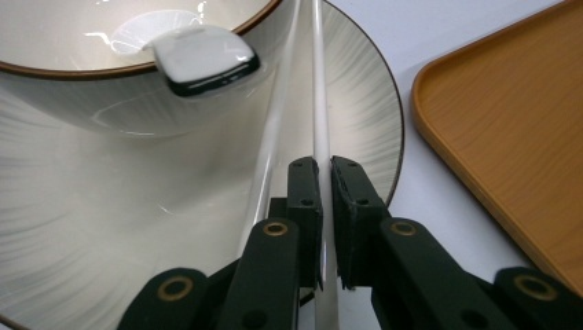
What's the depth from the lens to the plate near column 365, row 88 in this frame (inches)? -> 5.5 in
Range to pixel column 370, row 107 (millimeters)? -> 136 mm
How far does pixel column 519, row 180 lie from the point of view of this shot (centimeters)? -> 14.3 cm
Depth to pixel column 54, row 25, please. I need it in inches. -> 4.6 in
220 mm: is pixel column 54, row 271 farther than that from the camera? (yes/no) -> no
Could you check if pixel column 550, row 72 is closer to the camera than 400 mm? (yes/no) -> yes
